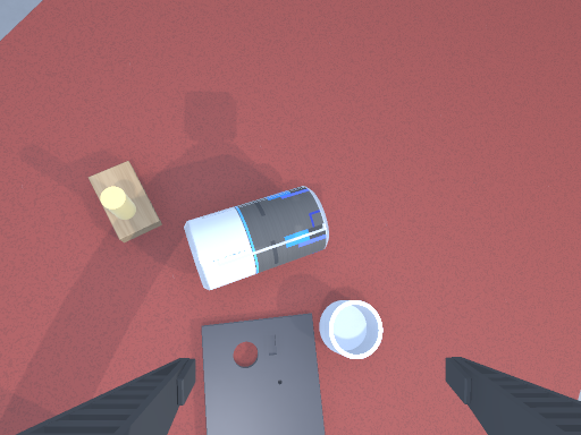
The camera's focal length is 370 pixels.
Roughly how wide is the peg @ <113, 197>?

Approx. 0.019 m

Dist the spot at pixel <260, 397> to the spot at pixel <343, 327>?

Approx. 0.103 m

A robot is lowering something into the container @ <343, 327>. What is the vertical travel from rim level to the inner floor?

Approx. 0.029 m

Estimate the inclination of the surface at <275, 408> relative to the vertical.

Approx. 90°

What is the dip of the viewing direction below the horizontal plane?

Approx. 73°

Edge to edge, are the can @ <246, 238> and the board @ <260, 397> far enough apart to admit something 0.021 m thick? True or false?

True

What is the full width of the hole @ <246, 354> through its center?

Approx. 0.024 m

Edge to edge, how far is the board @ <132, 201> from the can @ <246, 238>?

Approx. 0.027 m

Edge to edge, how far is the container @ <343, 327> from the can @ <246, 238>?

Approx. 0.054 m

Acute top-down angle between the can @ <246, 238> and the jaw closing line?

Approx. 20°

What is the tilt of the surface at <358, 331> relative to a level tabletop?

Approx. 0°

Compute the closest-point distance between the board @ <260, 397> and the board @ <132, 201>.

Approx. 0.106 m

